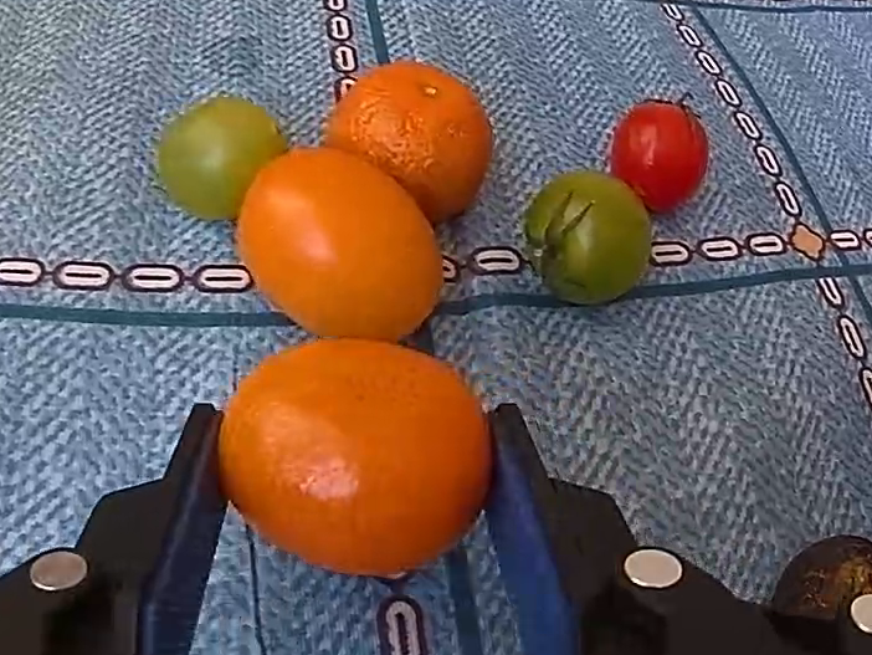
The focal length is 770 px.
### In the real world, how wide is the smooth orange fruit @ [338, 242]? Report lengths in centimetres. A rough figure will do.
Around 4 cm.

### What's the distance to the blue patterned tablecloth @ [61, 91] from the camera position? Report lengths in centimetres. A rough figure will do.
Around 20 cm.

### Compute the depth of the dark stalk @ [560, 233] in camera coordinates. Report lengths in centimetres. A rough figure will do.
Around 16 cm.

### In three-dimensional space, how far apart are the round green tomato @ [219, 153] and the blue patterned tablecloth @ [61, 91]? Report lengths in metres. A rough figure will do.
Around 0.07 m.

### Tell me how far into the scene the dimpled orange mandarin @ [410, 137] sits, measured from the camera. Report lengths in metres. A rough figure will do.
Around 0.16 m.

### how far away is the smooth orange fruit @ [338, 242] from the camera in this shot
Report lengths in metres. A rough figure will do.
Around 0.14 m.

